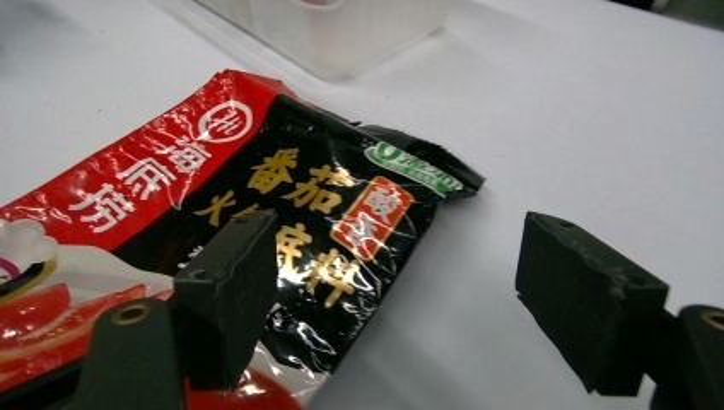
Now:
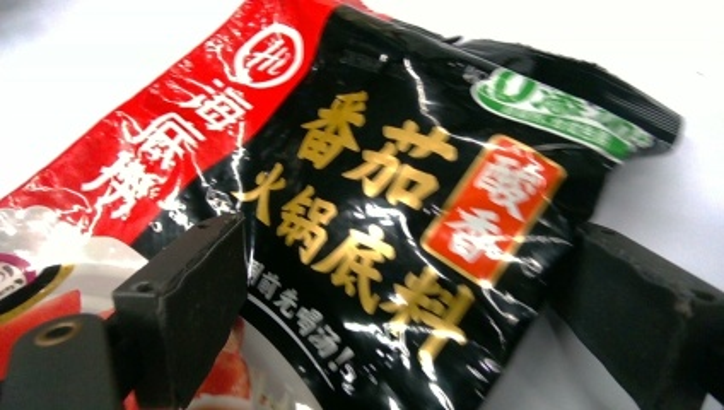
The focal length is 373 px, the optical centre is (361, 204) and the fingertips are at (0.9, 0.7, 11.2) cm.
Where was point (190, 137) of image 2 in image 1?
[164, 176]
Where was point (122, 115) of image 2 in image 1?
[106, 157]
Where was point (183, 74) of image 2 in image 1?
[157, 130]
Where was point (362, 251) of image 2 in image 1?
[290, 238]
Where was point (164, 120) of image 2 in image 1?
[144, 163]
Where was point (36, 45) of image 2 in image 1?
out of view
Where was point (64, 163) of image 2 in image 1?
[51, 189]
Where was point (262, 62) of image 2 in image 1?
[220, 125]
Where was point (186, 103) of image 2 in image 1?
[161, 151]
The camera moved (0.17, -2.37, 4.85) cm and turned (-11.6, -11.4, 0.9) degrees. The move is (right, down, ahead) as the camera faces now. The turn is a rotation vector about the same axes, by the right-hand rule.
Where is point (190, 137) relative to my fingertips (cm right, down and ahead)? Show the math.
In image 1: (164, 176)
Lens distortion: small
With the camera's turn undone = (164, 176) rotated by (11.6, 11.4, -0.9) degrees = (245, 105)
Disparity in x = 245 - 190 = 55 px
Pixels from centre = 245 - 361 = -116 px
Depth = (focal length * move right - pixels from centre * move ahead) / disparity = (373 * 0.17 - (-116) * 4.85) / 55 = (63.41 - (-562.6)) / 55 = 626.01 / 55 = 11.4 cm
Right of the camera = (x - centre x) * depth / focal length = (190 - 361) * 11.4 / 373 = -5.2 cm
Down from the camera = (y - centre y) * depth / focal length = (137 - 204) * 11.4 / 373 = -2.0 cm
From the fingertips = (right, down, depth) - fingertips = (-5.2, -2.0, 11.4) - (0.9, 0.7, 11.2) = (-6.1, -2.7, 0.2) cm
Between the fingers? no
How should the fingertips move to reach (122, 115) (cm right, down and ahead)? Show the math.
In image 1: (106, 157)
Lens distortion: small
With the camera's turn undone = (106, 157) rotated by (11.6, 11.4, -0.9) degrees = (194, 90)
Disparity in x = 194 - 122 = 72 px
Pixels from centre = 194 - 361 = -167 px
Depth = (focal length * move right - pixels from centre * move ahead) / disparity = (373 * 0.17 - (-167) * 4.85) / 72 = (63.41 - (-809.95)) / 72 = 873.36 / 72 = 12.1 cm
Right of the camera = (x - centre x) * depth / focal length = (122 - 361) * 12.1 / 373 = -7.8 cm
Down from the camera = (y - centre y) * depth / focal length = (115 - 204) * 12.1 / 373 = -2.9 cm
From the fingertips = (right, down, depth) - fingertips = (-7.8, -2.9, 12.1) - (0.9, 0.7, 11.2) = (-8.7, -3.6, 0.9) cm
Between the fingers? no
